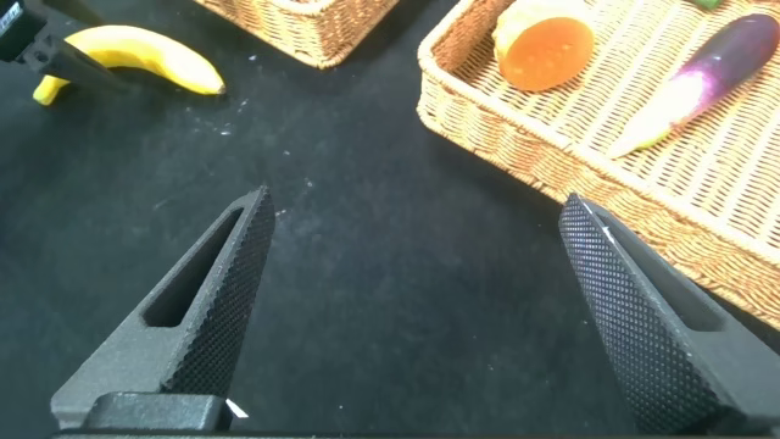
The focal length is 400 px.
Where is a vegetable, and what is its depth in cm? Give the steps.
Pixel: (737, 50)
Edges: (679, 72), (708, 108)
Span in the image = sqrt((708 - 679)**2 + (108 - 72)**2) = 46 px
Physical span ~ 3.6 cm
Distance from the camera = focal length * physical span / span in the image = 400 * 3.6 / 46 = 31.3 cm
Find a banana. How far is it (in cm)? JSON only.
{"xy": [123, 46], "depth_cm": 37.5}
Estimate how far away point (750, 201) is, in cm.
30.3
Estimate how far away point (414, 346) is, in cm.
28.5
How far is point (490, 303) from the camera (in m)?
0.293
